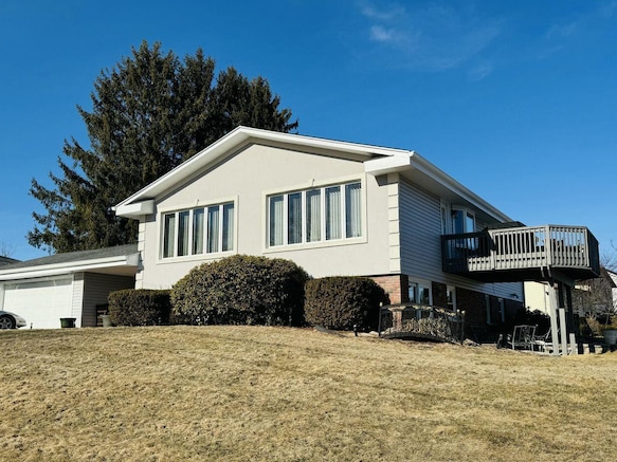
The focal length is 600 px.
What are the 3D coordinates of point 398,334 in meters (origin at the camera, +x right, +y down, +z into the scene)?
(2.01, 2.32, 13.30)

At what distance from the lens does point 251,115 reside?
39859 millimetres

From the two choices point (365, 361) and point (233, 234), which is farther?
point (233, 234)

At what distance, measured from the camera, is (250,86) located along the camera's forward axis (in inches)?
1607

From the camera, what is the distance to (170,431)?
6.89 meters

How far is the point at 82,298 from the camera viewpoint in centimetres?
2330

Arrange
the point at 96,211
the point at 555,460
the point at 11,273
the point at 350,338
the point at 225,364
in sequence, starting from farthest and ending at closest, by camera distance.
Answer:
the point at 96,211
the point at 11,273
the point at 350,338
the point at 225,364
the point at 555,460

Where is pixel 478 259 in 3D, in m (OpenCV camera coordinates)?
(5.15, 0.86, 18.03)

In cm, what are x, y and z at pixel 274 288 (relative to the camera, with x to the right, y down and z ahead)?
(-89, 150, 1562)

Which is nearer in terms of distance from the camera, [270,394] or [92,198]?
[270,394]

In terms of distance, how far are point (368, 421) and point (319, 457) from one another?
109 centimetres

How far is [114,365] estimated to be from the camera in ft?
31.6

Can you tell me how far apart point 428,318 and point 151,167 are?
26362 mm

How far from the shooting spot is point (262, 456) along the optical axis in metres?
6.10

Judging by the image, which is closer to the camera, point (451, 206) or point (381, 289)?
point (381, 289)

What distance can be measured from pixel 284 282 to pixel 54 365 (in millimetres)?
6970

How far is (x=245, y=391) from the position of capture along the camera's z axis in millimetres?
8160

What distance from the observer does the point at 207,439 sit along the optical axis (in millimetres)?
6631

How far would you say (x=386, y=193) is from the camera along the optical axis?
16247 millimetres

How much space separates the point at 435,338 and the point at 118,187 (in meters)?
28.5

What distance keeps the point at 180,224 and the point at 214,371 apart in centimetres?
1190

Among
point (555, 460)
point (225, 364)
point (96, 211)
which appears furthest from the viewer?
point (96, 211)

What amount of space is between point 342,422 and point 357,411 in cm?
40
